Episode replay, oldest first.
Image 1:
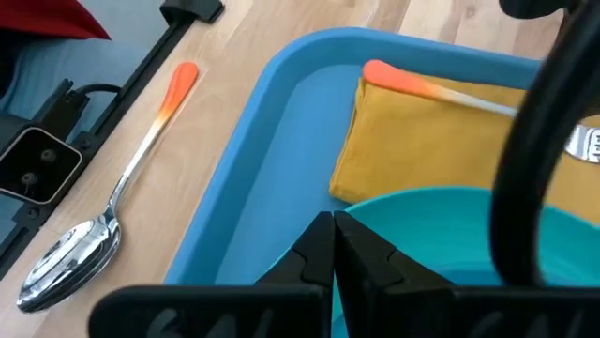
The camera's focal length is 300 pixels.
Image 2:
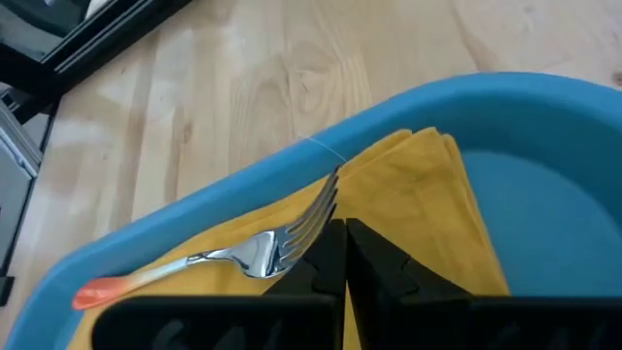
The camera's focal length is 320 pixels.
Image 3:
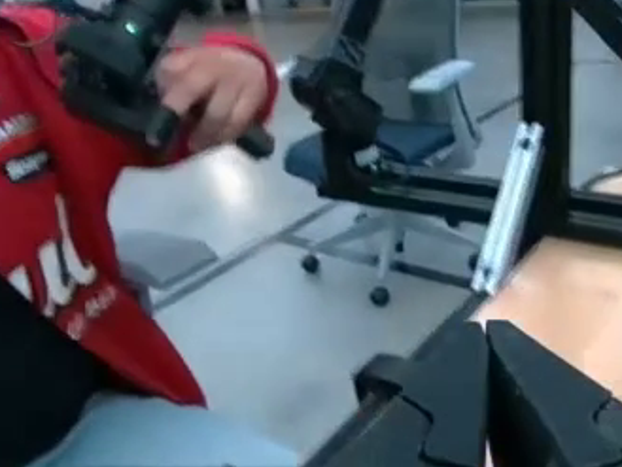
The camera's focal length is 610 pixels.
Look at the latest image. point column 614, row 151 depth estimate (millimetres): 2587
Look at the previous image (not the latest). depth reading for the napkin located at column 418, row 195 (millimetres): 119
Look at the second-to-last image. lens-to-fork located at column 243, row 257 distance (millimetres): 146
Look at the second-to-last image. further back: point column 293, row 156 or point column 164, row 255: point column 164, row 255
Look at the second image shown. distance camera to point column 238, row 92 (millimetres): 209
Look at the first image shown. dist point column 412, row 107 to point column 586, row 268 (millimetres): 134
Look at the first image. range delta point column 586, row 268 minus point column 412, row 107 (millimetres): -60
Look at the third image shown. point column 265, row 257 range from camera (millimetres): 2388
